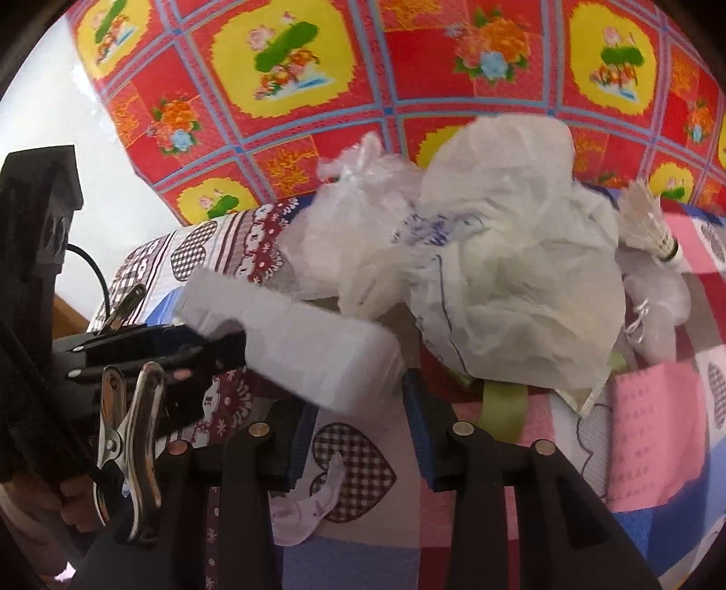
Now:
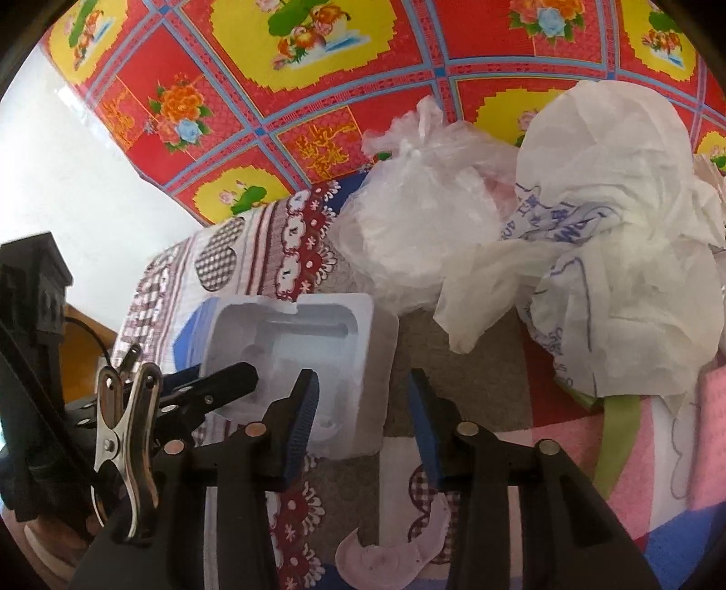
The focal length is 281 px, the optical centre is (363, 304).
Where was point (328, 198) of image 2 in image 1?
[286, 212]
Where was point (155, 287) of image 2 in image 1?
[133, 274]
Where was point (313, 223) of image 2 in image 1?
[271, 231]
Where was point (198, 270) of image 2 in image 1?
[173, 263]
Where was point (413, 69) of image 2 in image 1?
[366, 108]
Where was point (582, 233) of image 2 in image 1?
[447, 237]
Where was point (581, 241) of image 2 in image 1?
[446, 243]
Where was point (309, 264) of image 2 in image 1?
[261, 264]
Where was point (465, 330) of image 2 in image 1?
[356, 312]
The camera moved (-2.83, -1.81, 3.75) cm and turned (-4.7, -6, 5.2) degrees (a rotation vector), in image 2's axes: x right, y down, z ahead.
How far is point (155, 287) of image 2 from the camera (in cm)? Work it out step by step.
Same point in image 1: (133, 274)
Lens distortion: too large to triangulate
Depth ≈ 28.7 cm
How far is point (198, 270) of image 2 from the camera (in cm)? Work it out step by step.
Same point in image 1: (173, 263)
Lens distortion: too large to triangulate
Depth ≈ 25.7 cm
